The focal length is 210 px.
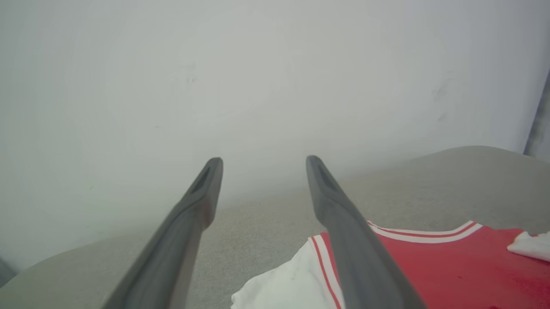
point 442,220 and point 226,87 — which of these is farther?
point 226,87

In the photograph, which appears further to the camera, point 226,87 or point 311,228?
point 226,87

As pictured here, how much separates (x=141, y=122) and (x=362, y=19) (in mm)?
614

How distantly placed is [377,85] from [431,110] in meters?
0.24

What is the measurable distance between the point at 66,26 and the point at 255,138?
0.47 m

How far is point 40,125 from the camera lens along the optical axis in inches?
18.00

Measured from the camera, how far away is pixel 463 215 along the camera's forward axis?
31.0 centimetres

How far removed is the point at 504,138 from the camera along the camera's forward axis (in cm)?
80.3

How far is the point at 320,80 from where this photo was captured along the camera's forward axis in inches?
22.10

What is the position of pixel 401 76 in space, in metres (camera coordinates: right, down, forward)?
(0.378, -0.209, 0.610)

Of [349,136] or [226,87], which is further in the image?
[349,136]

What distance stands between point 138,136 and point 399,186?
0.60 metres

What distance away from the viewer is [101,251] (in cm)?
35.9

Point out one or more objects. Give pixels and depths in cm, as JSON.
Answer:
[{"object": "garment", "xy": [430, 266], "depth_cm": 23.7}]

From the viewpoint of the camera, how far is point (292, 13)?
49.6 cm

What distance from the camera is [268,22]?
1.614 feet

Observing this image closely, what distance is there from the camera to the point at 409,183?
1.360 feet

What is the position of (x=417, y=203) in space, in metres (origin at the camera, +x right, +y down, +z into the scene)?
(0.247, 0.098, 0.353)
